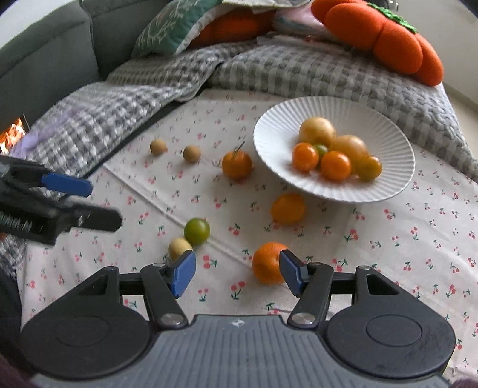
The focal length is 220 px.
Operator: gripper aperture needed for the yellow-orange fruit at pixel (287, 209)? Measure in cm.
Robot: 3.8 cm
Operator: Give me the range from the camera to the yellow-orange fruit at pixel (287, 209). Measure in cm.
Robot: 22.2 cm
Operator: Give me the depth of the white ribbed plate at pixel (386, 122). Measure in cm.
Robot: 25.7 cm
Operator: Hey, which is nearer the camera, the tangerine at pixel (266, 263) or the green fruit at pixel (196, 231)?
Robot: the tangerine
